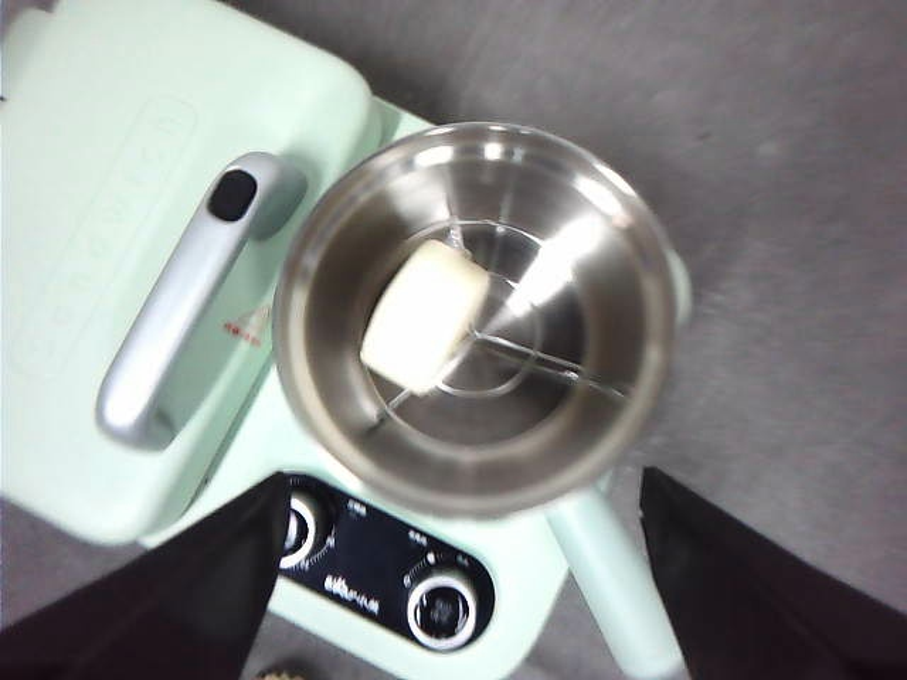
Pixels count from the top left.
### Under 36 cm from my fingertips to the open steamer near 475,312?
yes

